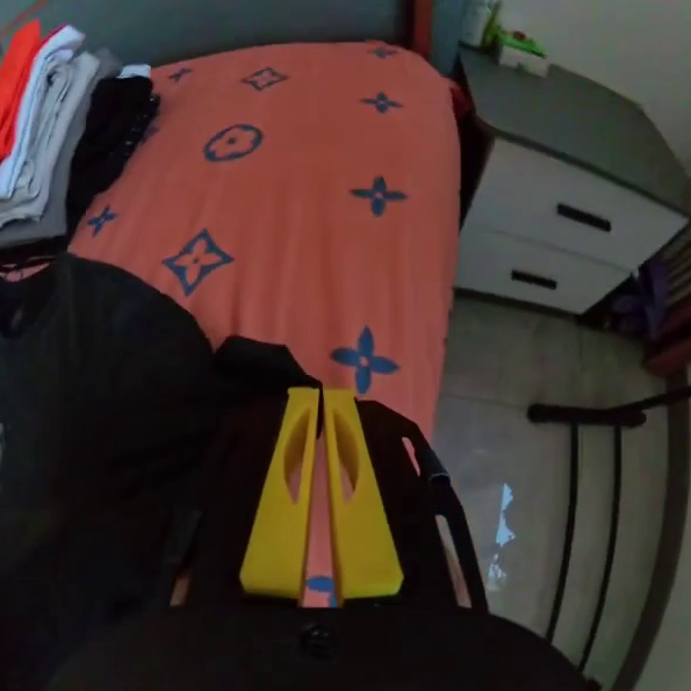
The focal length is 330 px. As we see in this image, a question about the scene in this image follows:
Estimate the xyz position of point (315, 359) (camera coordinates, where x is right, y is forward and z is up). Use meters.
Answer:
(-0.028, 0.303, -0.013)

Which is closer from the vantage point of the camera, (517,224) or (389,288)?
(389,288)

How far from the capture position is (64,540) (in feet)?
0.740

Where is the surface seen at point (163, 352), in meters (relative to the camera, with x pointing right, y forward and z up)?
(-0.182, 0.295, -0.003)

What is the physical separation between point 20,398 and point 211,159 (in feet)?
1.418

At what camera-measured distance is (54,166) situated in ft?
1.049

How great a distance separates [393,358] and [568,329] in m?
1.117

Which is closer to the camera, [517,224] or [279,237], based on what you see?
[279,237]

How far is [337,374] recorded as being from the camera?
0.976 feet

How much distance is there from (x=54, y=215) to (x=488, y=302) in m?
1.218

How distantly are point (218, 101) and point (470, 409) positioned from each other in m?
1.033

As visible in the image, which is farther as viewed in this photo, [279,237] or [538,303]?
[538,303]

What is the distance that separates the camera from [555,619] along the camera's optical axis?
753 mm

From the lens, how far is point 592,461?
0.933 m

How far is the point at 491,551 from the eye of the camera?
0.848m

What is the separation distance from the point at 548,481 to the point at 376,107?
44.25 inches

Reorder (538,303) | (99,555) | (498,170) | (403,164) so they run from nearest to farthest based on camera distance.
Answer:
(99,555)
(403,164)
(498,170)
(538,303)

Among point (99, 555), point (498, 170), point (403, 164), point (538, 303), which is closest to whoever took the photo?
point (99, 555)

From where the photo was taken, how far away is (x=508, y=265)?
883mm

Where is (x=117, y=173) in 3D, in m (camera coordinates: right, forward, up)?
(-0.375, 0.435, 0.308)

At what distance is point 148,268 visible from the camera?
0.357 meters

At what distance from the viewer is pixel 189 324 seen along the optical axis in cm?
30.8

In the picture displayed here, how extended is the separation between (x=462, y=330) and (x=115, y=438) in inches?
41.28
